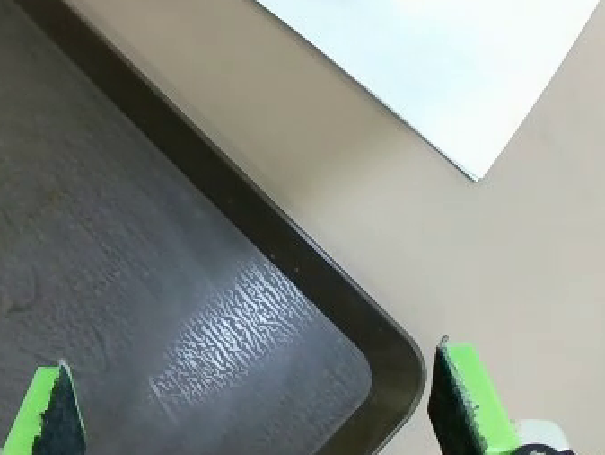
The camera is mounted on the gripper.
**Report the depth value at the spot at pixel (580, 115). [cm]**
43 cm.

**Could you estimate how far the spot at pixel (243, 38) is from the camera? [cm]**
39 cm.

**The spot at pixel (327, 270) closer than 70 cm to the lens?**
Yes.

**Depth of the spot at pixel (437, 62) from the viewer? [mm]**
416 mm.

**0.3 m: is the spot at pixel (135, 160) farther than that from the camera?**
Yes.

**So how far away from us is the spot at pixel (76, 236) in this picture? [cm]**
35 cm.

